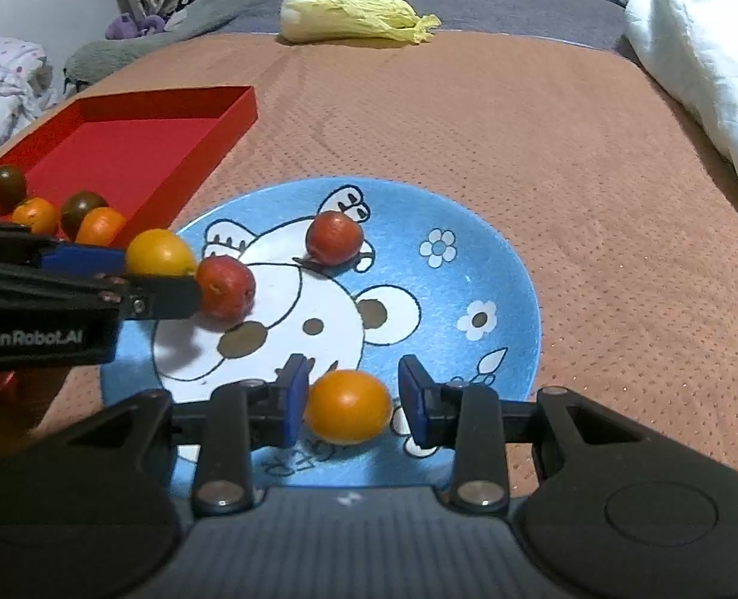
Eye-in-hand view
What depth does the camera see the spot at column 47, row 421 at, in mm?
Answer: 175 mm.
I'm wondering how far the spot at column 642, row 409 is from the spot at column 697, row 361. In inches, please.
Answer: 2.0 in.
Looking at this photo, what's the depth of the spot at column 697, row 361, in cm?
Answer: 18.2 cm.
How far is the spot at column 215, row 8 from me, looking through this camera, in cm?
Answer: 108.8 cm.
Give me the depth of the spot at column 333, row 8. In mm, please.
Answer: 471 mm.
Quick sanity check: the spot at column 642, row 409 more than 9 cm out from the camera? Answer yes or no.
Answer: Yes.
